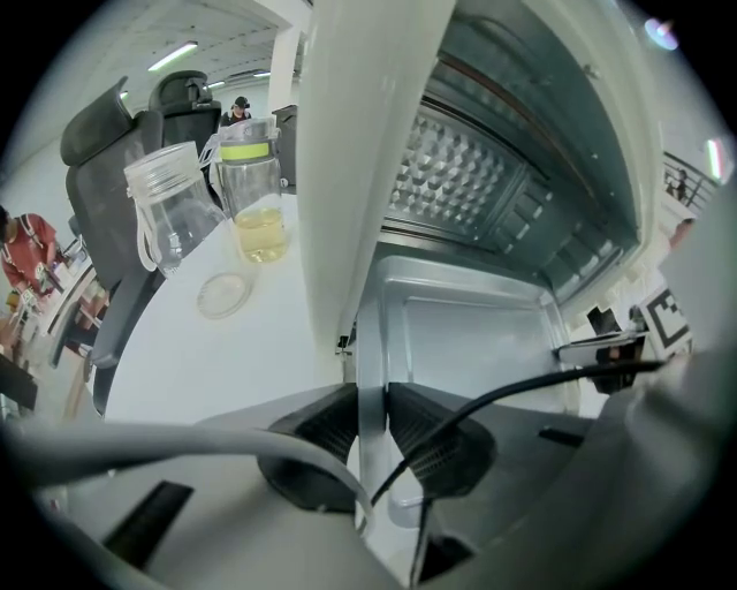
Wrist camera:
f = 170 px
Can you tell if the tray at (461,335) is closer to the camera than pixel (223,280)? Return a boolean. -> true
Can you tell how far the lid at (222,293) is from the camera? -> 17.1 cm
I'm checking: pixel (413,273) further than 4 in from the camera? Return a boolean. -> true
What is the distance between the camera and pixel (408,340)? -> 13.4 cm
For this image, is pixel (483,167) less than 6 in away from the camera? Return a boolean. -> false
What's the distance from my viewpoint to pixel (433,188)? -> 26.9 cm
